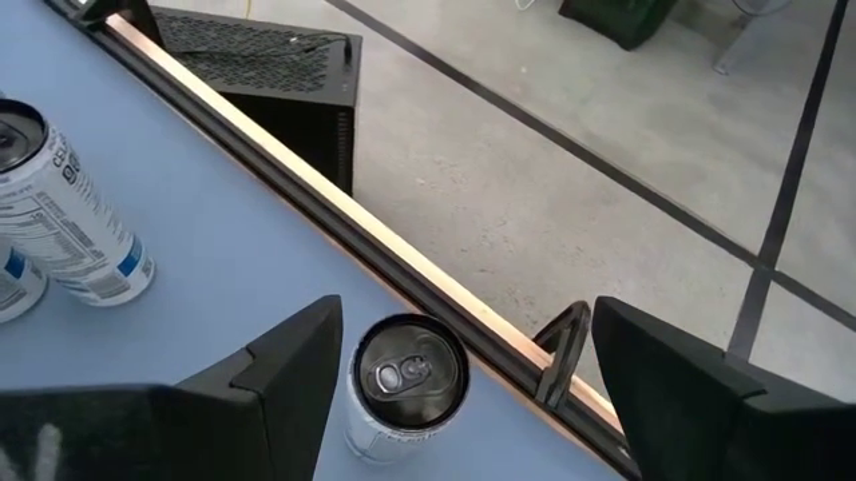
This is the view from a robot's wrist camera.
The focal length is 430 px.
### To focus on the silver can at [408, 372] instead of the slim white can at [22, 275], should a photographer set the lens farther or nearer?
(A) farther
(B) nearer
(B) nearer

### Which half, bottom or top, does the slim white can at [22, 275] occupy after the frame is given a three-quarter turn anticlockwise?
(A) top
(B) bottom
(A) top

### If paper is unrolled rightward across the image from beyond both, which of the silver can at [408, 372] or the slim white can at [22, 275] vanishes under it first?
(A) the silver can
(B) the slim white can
(B) the slim white can

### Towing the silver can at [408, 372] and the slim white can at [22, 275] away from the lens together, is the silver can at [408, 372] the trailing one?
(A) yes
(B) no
(A) yes

